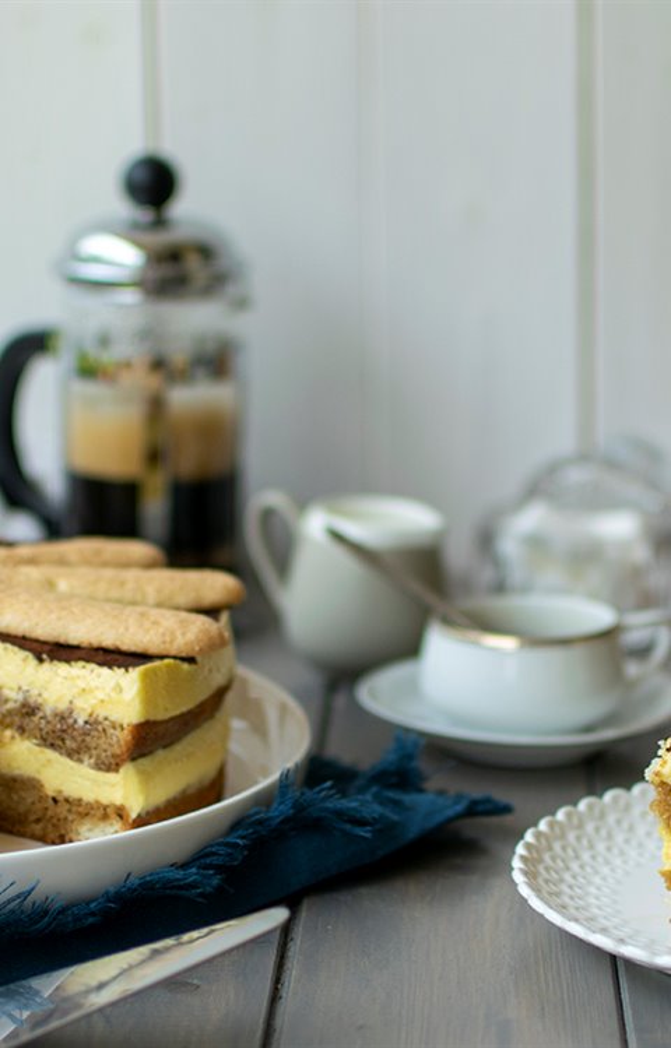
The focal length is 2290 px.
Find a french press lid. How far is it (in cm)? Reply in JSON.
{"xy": [155, 248], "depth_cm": 118.3}
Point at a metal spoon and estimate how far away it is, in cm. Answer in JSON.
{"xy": [406, 581], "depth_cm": 110.8}
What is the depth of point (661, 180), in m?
1.288
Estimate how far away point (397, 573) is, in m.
1.113
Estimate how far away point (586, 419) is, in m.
1.342
